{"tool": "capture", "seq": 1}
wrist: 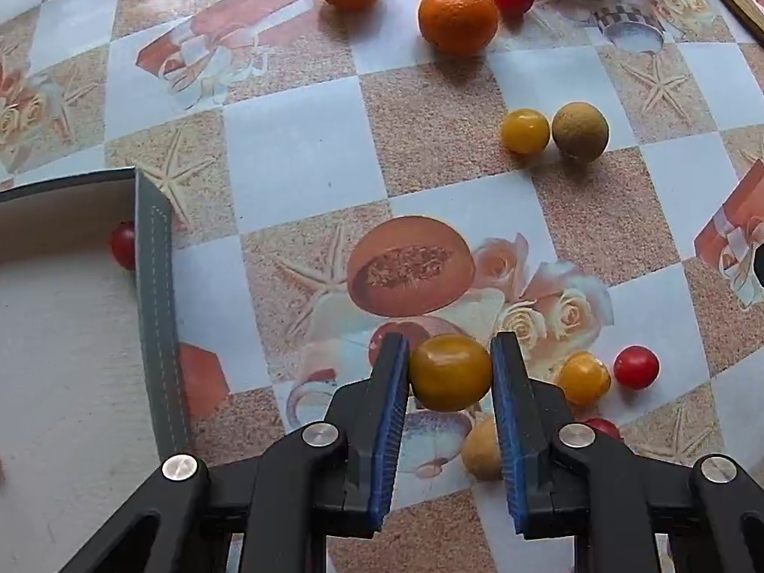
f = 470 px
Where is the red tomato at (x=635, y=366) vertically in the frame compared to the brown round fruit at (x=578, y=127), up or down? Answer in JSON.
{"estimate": "down"}
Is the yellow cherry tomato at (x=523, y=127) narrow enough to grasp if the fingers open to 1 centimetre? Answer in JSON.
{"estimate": false}
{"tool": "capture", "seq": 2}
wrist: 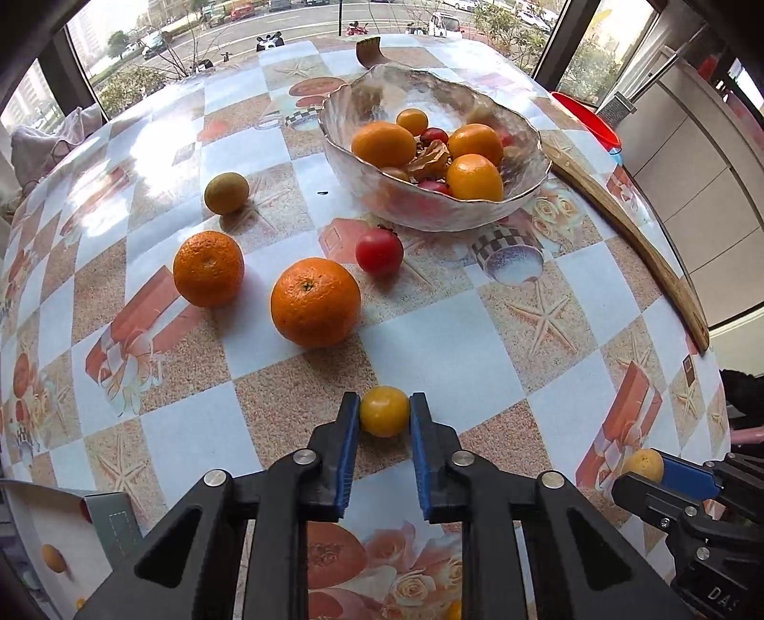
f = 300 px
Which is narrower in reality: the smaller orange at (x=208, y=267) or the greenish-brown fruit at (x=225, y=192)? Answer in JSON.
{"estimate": "greenish-brown fruit"}
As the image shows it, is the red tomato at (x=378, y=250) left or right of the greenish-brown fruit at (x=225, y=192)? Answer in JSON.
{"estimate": "right"}
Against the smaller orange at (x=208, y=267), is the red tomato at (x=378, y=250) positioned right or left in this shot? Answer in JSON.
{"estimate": "right"}
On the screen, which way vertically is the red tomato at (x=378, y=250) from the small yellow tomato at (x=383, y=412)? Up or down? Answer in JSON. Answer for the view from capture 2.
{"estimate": "up"}
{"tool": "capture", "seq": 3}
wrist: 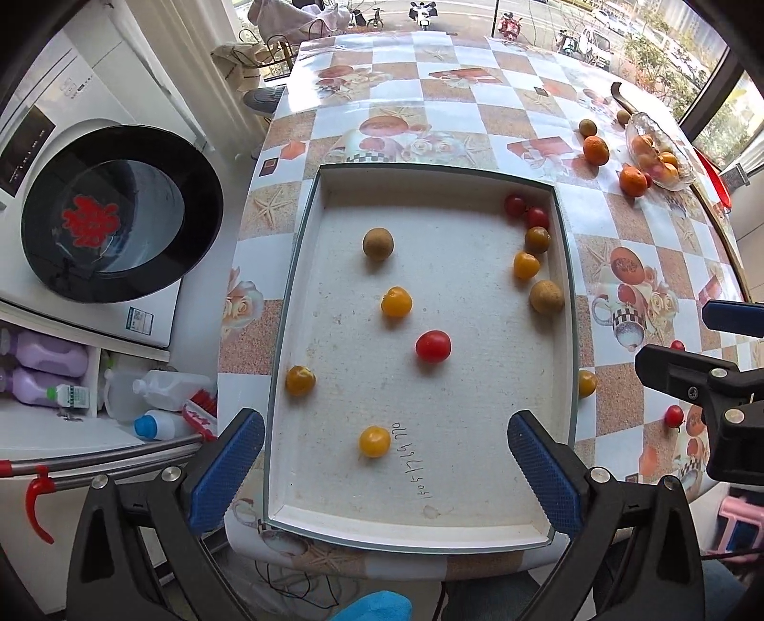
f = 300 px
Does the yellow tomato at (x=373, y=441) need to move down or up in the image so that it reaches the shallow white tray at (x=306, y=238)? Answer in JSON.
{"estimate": "up"}
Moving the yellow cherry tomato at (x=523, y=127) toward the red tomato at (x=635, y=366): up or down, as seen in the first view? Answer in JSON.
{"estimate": "down"}
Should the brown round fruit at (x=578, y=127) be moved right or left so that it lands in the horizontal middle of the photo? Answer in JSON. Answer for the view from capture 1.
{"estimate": "left"}
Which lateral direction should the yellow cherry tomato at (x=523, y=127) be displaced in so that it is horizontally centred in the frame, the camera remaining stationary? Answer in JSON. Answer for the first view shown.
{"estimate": "left"}
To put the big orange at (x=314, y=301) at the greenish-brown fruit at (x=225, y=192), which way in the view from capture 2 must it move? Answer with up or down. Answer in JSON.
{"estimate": "up"}
